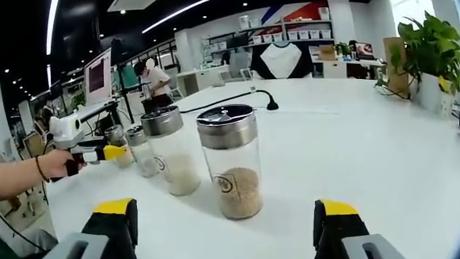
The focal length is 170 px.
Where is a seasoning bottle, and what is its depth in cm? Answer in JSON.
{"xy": [228, 127], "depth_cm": 13.5}
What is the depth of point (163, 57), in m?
5.592
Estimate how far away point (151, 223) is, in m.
0.181
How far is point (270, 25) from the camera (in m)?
4.270
